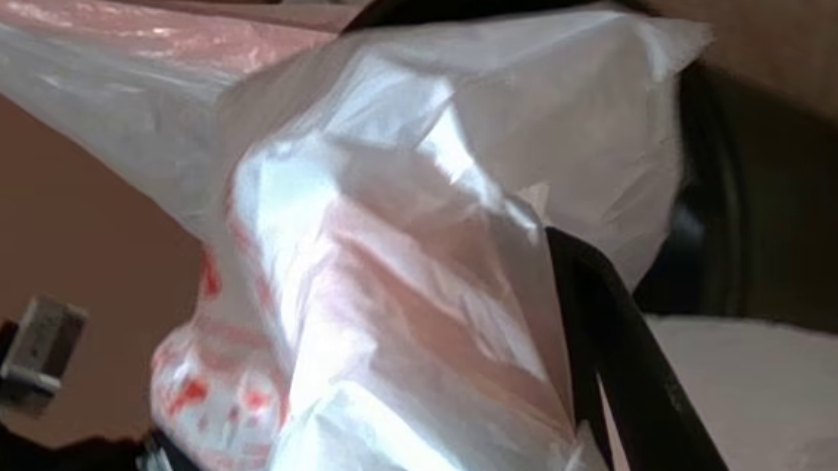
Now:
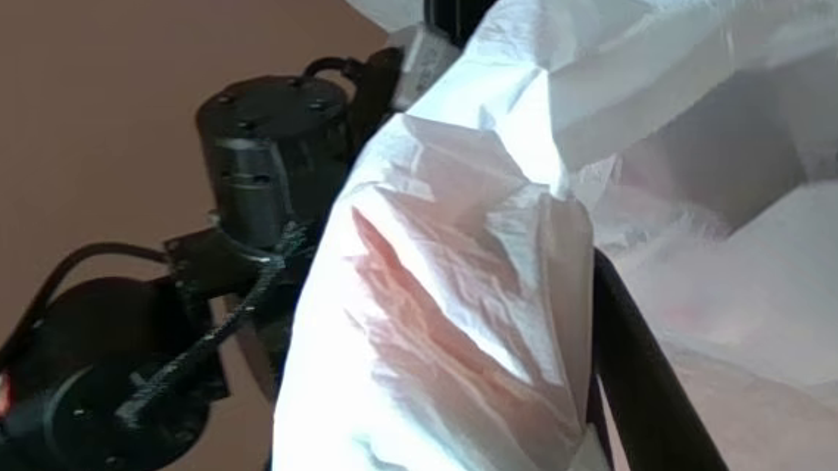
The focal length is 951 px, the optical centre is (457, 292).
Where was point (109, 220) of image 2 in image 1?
out of view
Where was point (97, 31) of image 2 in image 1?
out of view
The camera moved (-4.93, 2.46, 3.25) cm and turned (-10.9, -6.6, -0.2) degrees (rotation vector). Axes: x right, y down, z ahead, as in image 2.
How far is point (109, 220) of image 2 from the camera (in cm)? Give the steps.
In image 1: out of view, so can't triangulate
Depth by eye ~ 67.2 cm
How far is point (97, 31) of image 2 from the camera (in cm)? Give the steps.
In image 1: out of view, so can't triangulate
Depth by eye ~ 64.3 cm
